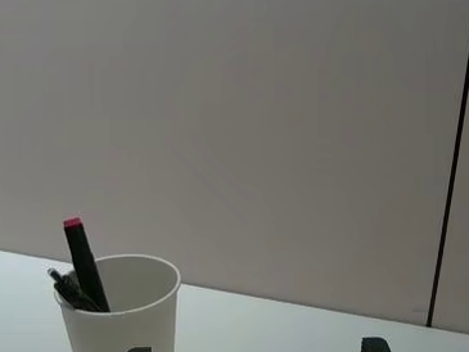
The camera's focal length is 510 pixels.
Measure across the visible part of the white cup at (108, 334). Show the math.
Actual size ≈ 7.5 cm
Edge pixels: (66, 331), (174, 340)
Size in the image = √((174 − 66)² + (340 − 331)²) = 108 px
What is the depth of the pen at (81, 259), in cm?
37.1
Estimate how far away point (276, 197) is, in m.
0.52
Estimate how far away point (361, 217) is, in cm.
49.7
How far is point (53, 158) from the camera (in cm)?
58.6
